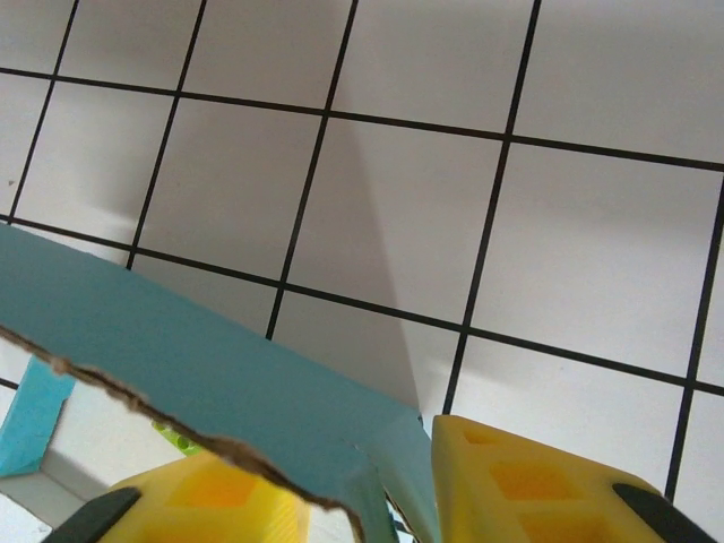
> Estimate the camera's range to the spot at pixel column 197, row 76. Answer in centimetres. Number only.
27.4
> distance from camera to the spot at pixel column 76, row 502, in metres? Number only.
0.254
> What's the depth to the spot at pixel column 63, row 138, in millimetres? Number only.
292
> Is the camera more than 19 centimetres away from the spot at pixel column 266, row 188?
Yes
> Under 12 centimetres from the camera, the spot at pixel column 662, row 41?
No
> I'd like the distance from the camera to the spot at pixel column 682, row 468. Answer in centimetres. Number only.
19.3
